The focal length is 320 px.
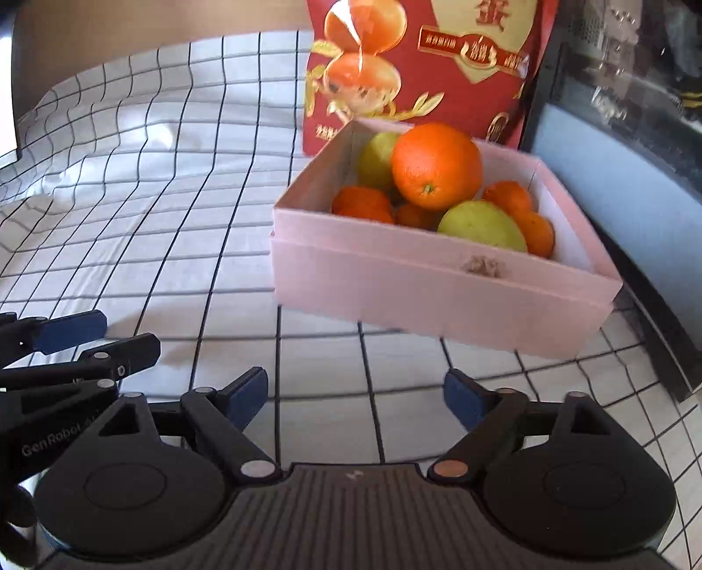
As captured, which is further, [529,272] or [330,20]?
[330,20]

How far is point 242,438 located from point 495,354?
0.533 feet

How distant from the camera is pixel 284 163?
359 mm

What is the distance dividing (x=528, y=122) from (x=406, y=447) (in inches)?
15.33

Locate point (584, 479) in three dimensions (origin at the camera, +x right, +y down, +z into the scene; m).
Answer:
(0.045, 0.036, 0.044)

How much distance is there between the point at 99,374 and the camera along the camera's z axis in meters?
0.09

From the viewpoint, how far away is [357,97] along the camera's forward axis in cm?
29.4

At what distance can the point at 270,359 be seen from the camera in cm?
17.2

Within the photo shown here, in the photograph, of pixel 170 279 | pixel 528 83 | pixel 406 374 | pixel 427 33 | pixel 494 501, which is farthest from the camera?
pixel 528 83

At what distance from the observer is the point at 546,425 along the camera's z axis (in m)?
0.07

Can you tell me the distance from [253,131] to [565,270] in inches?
14.02

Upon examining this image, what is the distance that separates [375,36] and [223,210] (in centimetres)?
22.7

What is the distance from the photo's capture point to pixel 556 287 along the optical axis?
148 millimetres

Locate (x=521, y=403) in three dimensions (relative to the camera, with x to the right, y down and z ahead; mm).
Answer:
(47, 30, 81)

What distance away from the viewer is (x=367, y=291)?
176 mm

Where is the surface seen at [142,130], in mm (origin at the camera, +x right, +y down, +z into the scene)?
(-255, -200, 299)

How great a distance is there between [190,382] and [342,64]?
319 millimetres

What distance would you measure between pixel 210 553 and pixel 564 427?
0.260 ft

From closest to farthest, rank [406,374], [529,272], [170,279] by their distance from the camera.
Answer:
[529,272]
[406,374]
[170,279]

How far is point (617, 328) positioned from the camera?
207 mm

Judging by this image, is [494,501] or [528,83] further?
[528,83]

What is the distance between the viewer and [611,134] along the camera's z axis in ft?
0.70

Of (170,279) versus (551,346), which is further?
(170,279)
